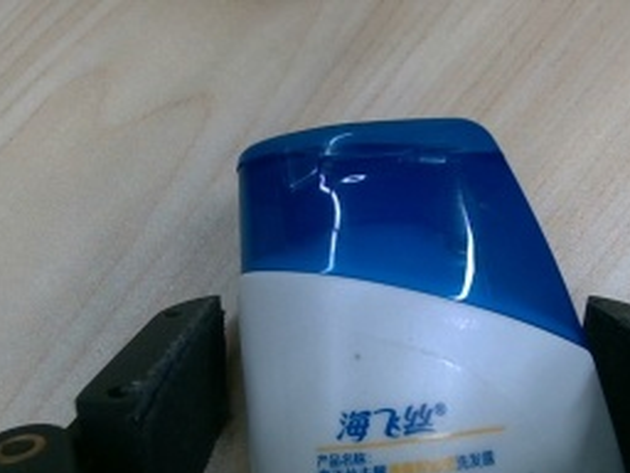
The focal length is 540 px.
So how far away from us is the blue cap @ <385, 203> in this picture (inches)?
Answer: about 3.1 in
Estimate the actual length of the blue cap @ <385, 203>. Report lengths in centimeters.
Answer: about 4.8 cm
